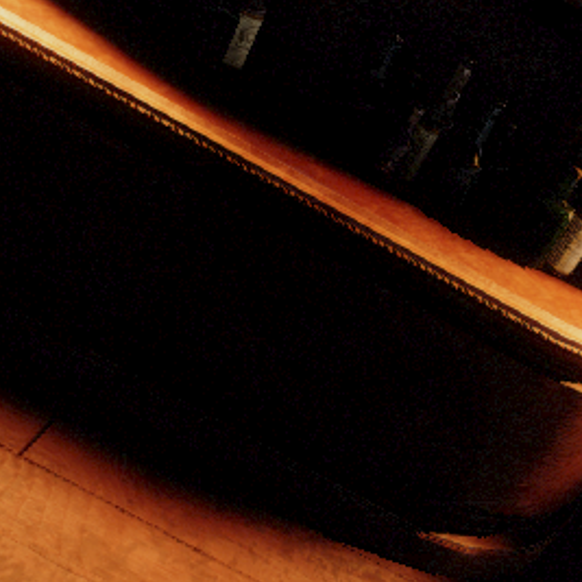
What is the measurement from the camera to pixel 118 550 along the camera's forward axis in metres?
2.04

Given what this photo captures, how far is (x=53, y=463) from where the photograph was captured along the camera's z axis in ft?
7.14

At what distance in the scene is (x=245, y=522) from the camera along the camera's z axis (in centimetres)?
226

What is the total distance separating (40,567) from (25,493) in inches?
9.1

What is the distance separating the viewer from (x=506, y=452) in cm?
213

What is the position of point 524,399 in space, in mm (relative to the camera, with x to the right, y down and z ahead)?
(702, 312, 2025)

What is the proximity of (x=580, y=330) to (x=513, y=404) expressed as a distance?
0.98 ft

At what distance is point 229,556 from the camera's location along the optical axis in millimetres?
2150

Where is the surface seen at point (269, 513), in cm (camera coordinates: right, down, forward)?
(-4, 67, 232)

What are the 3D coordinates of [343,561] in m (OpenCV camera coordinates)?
(0.19, 0.82, 2.28)

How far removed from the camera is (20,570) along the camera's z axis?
1.89 meters

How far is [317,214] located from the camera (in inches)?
77.9

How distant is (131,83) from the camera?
6.51 ft

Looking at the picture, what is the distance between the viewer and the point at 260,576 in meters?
2.14

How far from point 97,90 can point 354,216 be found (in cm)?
80
